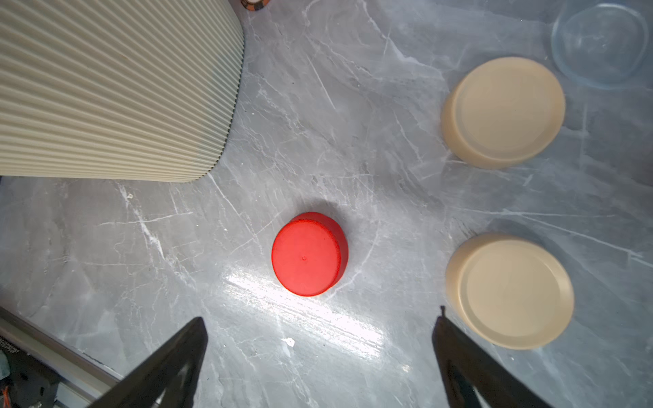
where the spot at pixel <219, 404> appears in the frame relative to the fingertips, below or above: below
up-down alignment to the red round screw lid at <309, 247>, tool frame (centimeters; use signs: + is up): -3.7
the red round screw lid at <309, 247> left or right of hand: left
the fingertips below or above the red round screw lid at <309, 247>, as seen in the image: below
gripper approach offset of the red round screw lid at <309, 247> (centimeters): 10.0
